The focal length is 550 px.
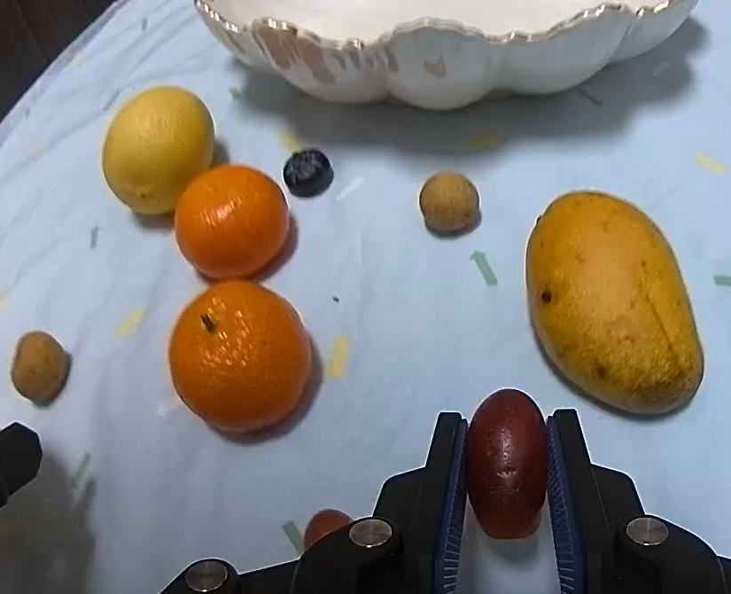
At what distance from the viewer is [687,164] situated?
0.638 feet

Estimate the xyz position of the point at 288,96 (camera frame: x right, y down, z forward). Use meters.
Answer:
(-0.045, -0.105, 0.277)

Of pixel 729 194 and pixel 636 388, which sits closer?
pixel 636 388

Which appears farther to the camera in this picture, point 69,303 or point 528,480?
point 69,303

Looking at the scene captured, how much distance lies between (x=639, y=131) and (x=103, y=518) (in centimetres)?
26.6

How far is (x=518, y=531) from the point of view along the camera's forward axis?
0.108 metres

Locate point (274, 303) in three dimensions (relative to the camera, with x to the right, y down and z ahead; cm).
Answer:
(-2.8, 0.2, 16.8)

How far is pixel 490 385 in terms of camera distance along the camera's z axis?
16.6 cm

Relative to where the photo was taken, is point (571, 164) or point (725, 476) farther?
point (571, 164)

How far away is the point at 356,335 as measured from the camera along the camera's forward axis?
0.615ft

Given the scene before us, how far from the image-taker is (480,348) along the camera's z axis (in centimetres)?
17.4

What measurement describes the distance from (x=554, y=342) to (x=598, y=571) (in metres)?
0.092

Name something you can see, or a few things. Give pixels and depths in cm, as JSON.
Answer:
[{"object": "blueberry", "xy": [309, 171], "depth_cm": 22.6}, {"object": "small dark red oval fruit", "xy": [506, 462], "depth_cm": 10.4}, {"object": "mango", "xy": [611, 303], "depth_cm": 13.9}, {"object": "white scalloped bowl", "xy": [454, 54], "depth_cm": 17.7}]

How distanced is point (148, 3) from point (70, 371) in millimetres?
351

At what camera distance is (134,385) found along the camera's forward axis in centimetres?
19.6

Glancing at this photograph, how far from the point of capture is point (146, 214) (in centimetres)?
24.9

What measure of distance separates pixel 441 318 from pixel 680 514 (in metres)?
0.099

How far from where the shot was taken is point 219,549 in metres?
0.155
